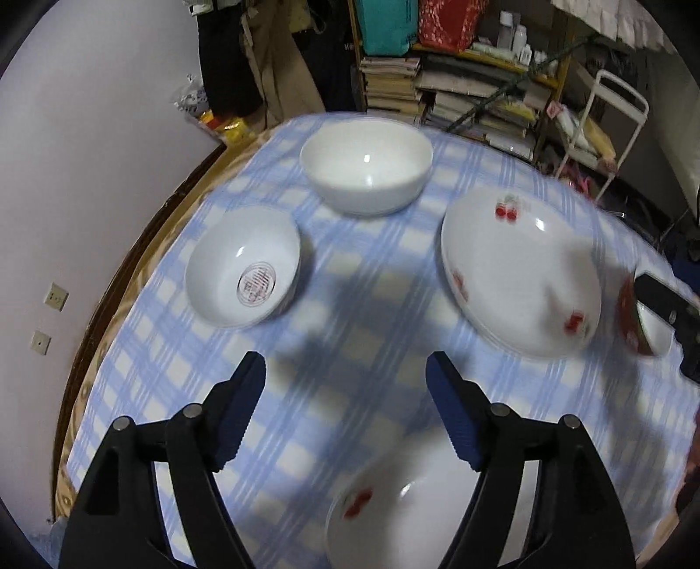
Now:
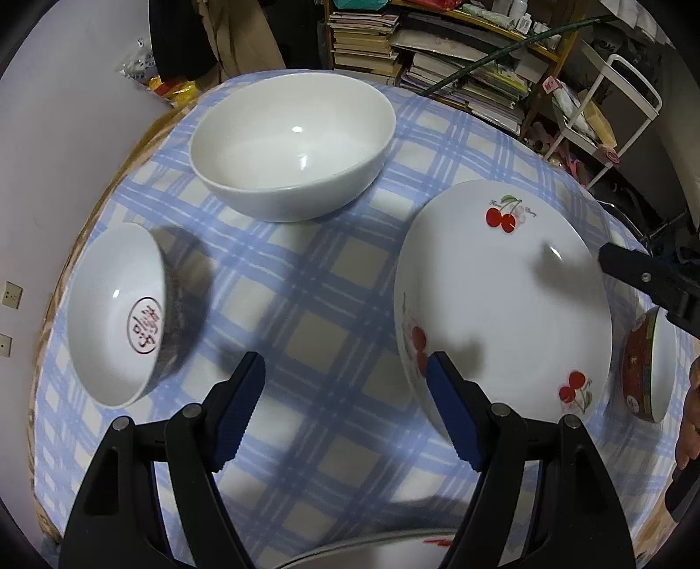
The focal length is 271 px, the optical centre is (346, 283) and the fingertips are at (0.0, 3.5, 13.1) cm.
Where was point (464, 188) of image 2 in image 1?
[478, 192]
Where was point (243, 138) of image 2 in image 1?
[327, 162]
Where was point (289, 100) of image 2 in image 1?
[355, 137]
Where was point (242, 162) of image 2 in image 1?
[329, 178]
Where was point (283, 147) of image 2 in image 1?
[355, 169]
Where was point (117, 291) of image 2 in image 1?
[242, 249]
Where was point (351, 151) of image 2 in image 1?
[402, 173]
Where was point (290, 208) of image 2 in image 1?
[368, 205]
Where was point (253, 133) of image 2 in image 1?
[332, 158]
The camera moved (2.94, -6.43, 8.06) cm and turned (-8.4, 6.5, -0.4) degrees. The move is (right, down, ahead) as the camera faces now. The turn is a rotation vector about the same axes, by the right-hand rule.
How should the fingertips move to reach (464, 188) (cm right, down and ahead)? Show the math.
Same point in image 1: (478, 192)
Lens distortion: too large to triangulate
Depth by eye ≈ 15.9 cm
Right of the camera ≈ 7.8 cm
Down from the camera ≈ -6.3 cm
From the fingertips = (right, down, depth) - fingertips = (7.8, -6.3, 15.9) - (0.0, 3.5, 13.1) = (7.8, -9.8, 2.8) cm
Would closing now pinch that exact spot? no
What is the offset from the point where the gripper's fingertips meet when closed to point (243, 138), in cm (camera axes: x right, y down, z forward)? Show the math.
Same point in image 1: (327, 162)
Lens distortion: too large to triangulate
Depth by eye ≈ 17.6 cm
Right of the camera ≈ -7.9 cm
Down from the camera ≈ -11.2 cm
From the fingertips = (right, down, depth) - fingertips = (-7.9, -11.2, 17.6) - (0.0, 3.5, 13.1) = (-7.9, -14.7, 4.5) cm
Would closing now pinch that exact spot? no
